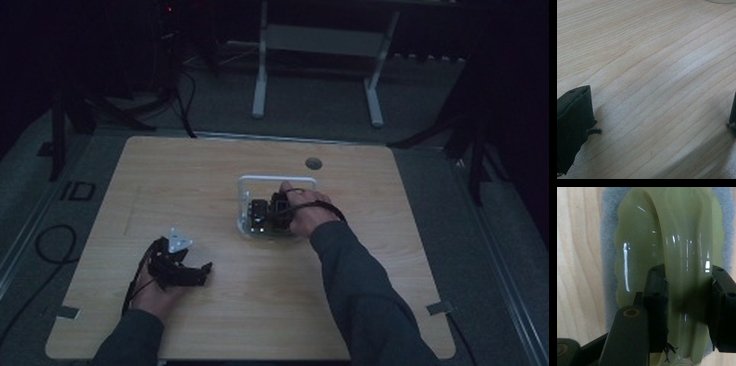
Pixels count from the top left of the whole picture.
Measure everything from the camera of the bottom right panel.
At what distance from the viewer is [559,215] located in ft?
0.429

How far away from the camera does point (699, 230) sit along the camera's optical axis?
0.277 feet

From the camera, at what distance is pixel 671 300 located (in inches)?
3.48

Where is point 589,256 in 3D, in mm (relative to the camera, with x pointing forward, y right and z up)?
(144, -39, 14)

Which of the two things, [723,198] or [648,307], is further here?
[723,198]

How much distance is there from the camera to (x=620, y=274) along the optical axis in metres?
0.122

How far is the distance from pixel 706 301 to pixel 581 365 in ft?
0.182

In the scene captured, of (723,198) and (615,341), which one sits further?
(723,198)

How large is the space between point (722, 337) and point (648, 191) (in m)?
0.071

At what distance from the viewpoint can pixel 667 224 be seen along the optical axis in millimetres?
85

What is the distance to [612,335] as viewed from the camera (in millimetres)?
62

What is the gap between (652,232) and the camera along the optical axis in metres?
0.097

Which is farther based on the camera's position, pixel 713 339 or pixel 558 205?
pixel 558 205

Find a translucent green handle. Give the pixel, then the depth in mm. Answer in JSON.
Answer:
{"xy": [673, 245], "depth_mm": 85}

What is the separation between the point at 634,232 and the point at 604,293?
6.8cm

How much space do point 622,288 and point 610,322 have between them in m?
0.049

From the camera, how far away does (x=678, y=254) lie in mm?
85

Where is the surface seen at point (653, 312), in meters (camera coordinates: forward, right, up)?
(0.077, 0.003, -0.014)
